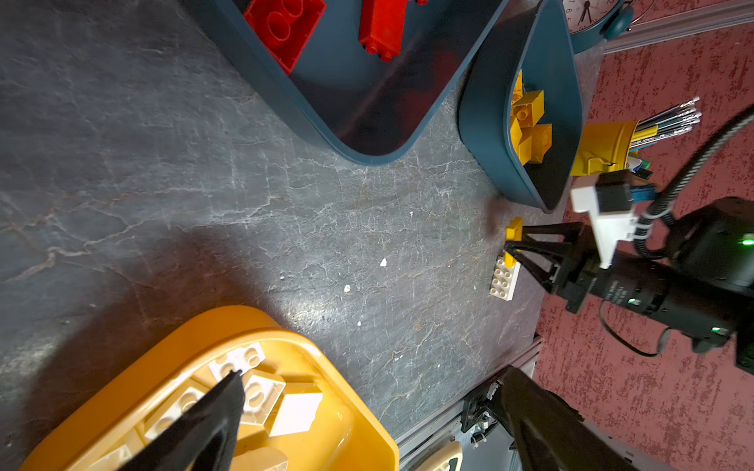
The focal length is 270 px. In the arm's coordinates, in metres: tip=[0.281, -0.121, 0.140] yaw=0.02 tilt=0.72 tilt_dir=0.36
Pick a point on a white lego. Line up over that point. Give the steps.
White lego: pixel (189, 391)
Going straight down, the gripper lands at: (254, 272)
Gap right in the picture ≈ -0.049 m
Gap up in the picture ≈ -0.059 m
Picture right, in the arm's axes = (cos(yaw), sin(yaw)) = (cos(0.02), sin(0.02)) = (1.000, 0.020)
Picture up, in the arm's axes = (-sin(yaw), cos(yaw)) = (-0.020, 1.000)
Move = gap right · picture right + gap up · picture up = -0.049 · (1.000, 0.020) + (-0.059) · (-0.020, 1.000) = (-0.048, -0.060) m
Goal = tip + move = (0.281, -0.121) + (-0.048, -0.060) = (0.233, -0.181) m
Length of the move = √((-0.048)² + (-0.060)²) = 0.077 m
Lined up already (within 0.02 m)? 0.077 ≥ 0.02, so no
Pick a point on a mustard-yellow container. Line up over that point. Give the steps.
Mustard-yellow container: pixel (346, 440)
Going straight down, the gripper lands at: (254, 272)
Gap right in the picture ≈ 0.071 m
Gap up in the picture ≈ -0.193 m
Picture right, in the arm's axes = (cos(yaw), sin(yaw)) = (cos(0.02), sin(0.02)) = (1.000, 0.020)
Picture up, in the arm's axes = (-sin(yaw), cos(yaw)) = (-0.020, 1.000)
Move = gap right · picture right + gap up · picture up = 0.071 · (1.000, 0.020) + (-0.193) · (-0.020, 1.000) = (0.075, -0.192) m
Goal = tip + move = (0.281, -0.121) + (0.075, -0.192) = (0.356, -0.313) m
Length of the move = √(0.075² + (-0.192)²) = 0.206 m
Lined up already (within 0.02 m)? 0.206 ≥ 0.02, so no
